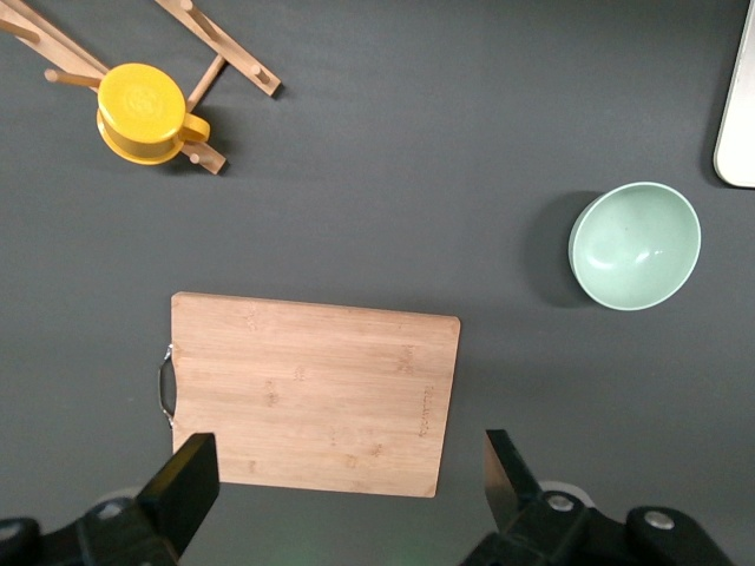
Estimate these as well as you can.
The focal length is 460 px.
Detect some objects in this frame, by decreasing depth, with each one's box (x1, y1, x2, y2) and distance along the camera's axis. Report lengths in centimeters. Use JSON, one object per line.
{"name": "wooden cutting board", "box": [172, 292, 460, 496], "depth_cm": 54.7}
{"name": "light green bowl", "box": [569, 182, 701, 310], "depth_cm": 51.6}
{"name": "wooden mug rack", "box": [0, 0, 281, 175], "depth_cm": 42.4}
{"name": "yellow mug", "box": [97, 62, 210, 165], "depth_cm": 38.7}

